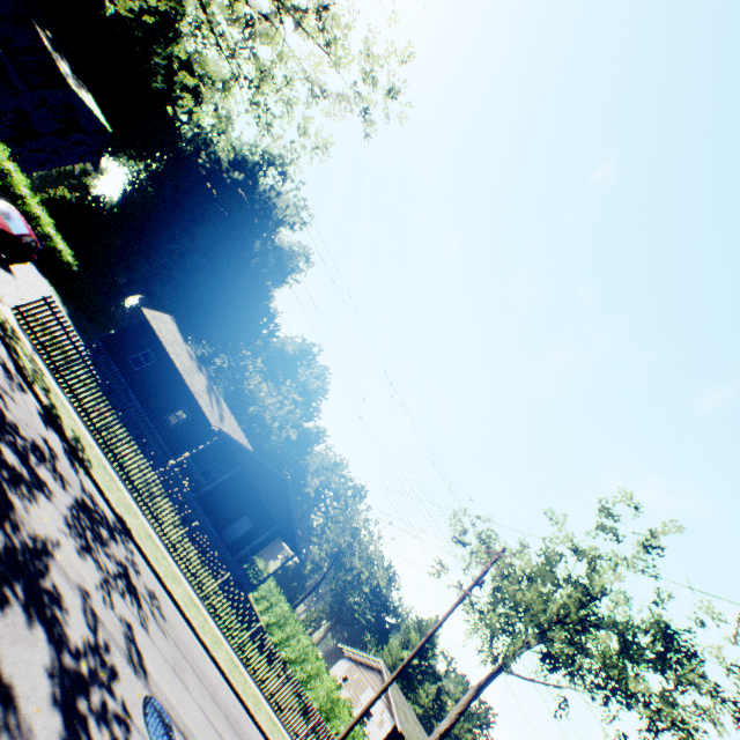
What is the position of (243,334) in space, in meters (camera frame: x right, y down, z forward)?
(-23.29, -6.49, 68.06)

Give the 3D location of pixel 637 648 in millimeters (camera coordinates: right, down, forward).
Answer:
(14706, 15278, 20328)

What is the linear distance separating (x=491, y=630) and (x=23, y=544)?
906 inches

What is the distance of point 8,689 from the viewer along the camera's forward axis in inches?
146

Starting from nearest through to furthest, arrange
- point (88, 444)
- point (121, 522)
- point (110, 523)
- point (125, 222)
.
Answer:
point (110, 523) → point (121, 522) → point (88, 444) → point (125, 222)

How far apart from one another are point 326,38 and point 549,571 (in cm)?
2957

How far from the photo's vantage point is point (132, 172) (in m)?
62.6

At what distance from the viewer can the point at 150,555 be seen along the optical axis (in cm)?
1094

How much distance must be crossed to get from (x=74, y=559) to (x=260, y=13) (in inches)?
912

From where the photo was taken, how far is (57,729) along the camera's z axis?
4.00 m

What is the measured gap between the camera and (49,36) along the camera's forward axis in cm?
3161

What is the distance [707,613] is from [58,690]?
26.3 meters

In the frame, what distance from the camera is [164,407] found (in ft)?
92.1

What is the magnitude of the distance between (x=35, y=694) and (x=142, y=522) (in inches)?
370

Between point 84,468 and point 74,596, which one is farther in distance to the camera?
point 84,468

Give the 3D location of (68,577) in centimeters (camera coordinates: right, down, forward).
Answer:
(-494, 341, 607)

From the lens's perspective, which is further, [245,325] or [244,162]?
[245,325]

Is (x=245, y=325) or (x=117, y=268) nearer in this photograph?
(x=117, y=268)

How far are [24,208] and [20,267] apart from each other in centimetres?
575

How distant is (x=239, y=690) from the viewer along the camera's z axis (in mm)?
11469

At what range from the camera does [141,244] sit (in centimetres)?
4897

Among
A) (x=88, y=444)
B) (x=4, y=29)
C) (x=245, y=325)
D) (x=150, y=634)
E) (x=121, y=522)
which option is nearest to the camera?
(x=150, y=634)

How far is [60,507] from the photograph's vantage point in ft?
24.2
